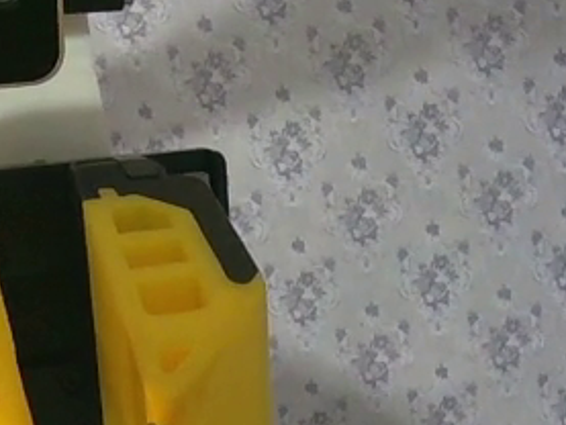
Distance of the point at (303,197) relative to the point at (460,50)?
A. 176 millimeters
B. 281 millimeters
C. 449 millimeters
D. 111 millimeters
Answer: A.
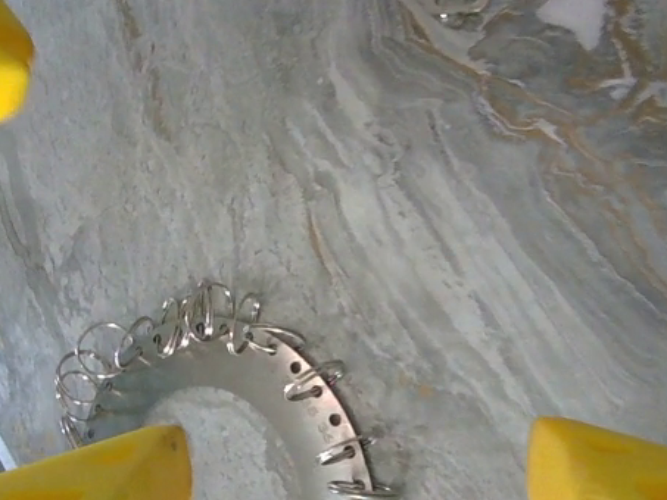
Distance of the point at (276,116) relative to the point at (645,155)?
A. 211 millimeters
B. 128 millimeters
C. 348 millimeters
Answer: B.
